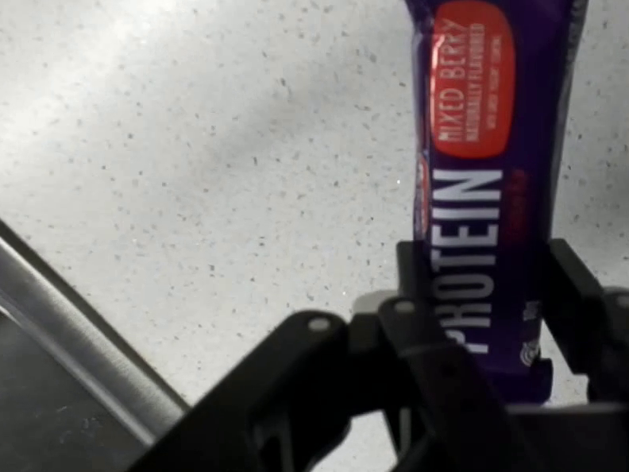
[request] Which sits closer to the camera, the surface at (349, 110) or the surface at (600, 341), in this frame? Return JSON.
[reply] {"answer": "surface at (600, 341)"}
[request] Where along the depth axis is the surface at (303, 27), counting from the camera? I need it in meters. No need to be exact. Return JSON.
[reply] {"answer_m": 0.25}
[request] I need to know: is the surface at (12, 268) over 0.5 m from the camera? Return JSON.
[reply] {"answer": false}
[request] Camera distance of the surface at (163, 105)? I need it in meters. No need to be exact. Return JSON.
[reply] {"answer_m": 0.27}
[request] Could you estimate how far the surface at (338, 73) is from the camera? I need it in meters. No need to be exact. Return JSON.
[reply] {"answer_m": 0.25}
